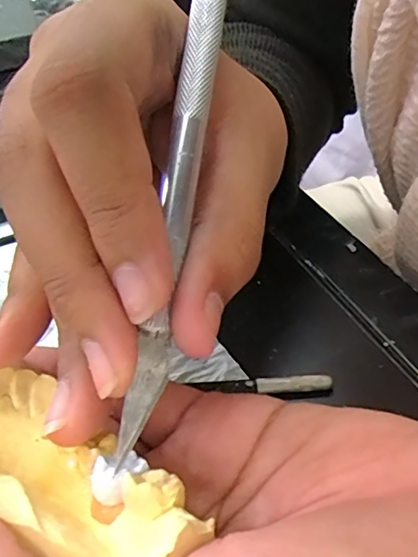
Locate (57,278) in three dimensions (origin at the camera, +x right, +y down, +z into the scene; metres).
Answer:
(-0.029, 0.000, 0.096)

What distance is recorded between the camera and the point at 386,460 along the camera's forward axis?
0.10 m

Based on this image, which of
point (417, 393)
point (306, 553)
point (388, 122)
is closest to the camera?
point (306, 553)

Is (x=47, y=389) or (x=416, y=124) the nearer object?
(x=47, y=389)

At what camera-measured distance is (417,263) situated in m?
0.23

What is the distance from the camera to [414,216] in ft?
0.69

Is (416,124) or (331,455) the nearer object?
(331,455)

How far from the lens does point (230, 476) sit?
0.11 m

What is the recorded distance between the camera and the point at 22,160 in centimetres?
9.6

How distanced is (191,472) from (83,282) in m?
0.05

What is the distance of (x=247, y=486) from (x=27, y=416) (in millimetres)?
49

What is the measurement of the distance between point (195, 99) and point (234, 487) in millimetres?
85

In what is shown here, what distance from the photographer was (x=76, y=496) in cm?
10.0

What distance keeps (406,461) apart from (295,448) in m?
0.02

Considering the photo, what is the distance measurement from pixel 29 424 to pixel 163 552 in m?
0.04

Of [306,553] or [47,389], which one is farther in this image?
[47,389]

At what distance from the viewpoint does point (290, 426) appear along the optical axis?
0.12m

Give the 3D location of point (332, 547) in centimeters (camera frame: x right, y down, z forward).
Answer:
(1.7, 3.8, 7.4)

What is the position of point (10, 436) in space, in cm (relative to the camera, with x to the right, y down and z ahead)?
(-4.1, 3.3, 10.7)

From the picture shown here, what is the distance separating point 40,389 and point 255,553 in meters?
0.06

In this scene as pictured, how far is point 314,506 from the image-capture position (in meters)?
0.10

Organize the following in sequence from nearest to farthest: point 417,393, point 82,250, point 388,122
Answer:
point 82,250 → point 417,393 → point 388,122

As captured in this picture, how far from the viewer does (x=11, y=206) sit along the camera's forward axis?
9.7 centimetres
